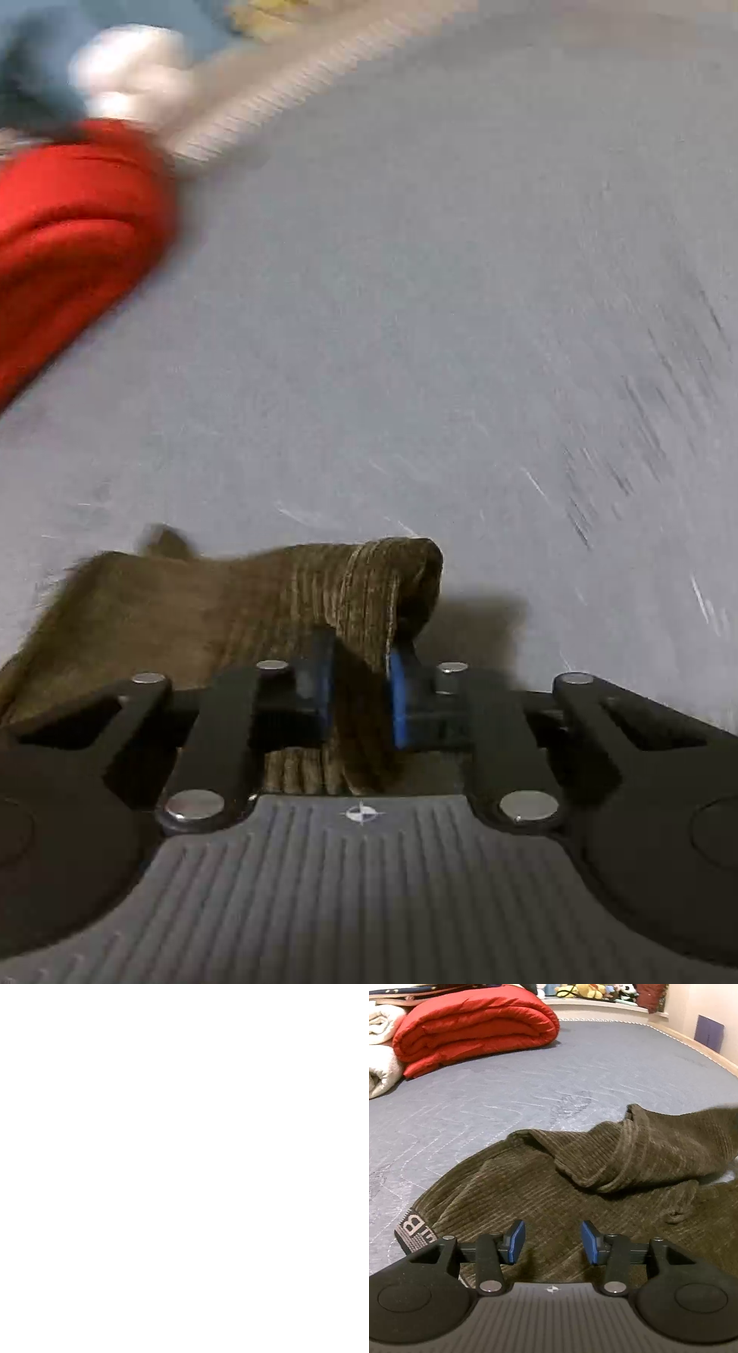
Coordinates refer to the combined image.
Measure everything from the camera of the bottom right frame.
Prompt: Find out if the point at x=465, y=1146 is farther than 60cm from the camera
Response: No.

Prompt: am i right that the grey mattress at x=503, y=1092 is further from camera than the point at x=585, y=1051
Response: No.

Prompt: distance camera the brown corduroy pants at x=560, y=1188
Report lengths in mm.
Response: 246mm.

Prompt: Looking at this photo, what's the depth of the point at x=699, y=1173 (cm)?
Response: 23.1cm from the camera.

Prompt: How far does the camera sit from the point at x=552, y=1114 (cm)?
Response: The point at x=552, y=1114 sits about 39.8cm away.

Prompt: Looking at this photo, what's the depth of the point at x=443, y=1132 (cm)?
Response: 37.2cm.

